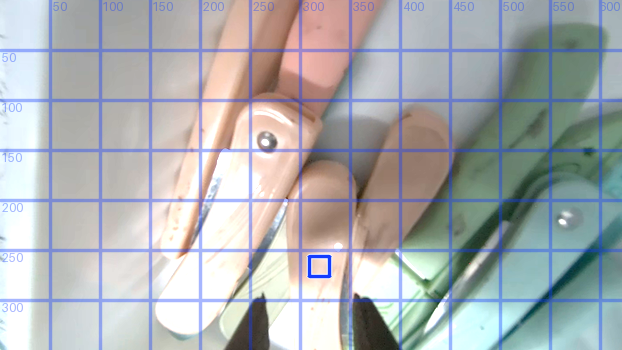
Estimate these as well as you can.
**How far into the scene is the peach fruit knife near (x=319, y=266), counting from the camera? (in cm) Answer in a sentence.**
The distance from the camera to the peach fruit knife near (x=319, y=266) comes out to 9.8 centimetres.

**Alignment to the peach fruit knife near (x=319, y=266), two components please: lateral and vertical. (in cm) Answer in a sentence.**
To line the gripper up with the peach fruit knife near (x=319, y=266), it should move 0.1 centimetres to the right and 1.1 centimetres up.

